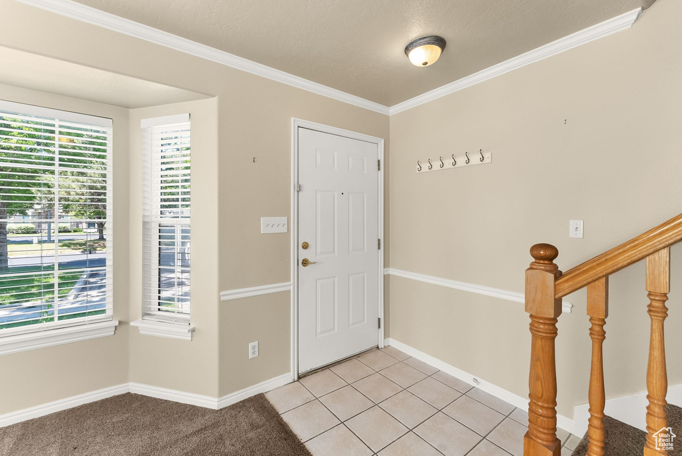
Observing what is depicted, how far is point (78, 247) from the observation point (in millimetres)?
2199

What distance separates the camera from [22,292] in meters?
2.01

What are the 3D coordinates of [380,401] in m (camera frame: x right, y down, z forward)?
(0.30, 1.32, 2.25)

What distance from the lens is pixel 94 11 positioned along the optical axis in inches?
66.1

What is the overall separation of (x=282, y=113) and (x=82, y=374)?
248 cm

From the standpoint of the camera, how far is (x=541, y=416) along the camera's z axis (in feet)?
3.50

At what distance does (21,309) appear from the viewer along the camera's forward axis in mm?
2010

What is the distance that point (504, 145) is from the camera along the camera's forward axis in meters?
2.25

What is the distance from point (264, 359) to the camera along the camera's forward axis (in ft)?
7.79

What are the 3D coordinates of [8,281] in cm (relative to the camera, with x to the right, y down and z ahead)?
(-224, 36, 198)

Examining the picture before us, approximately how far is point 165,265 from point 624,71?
3.34 metres

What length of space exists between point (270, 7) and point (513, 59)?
1.74m

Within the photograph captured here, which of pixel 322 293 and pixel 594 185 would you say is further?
pixel 322 293

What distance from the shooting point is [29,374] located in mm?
1992

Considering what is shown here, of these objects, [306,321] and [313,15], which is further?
[306,321]

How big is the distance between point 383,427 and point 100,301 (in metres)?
2.29

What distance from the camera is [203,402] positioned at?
2166 millimetres

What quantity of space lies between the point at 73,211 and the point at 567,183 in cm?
350

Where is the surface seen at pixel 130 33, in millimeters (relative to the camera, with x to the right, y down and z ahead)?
(-1298, -1203, 1813)

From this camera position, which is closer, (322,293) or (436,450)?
(436,450)

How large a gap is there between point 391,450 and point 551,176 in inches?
81.2
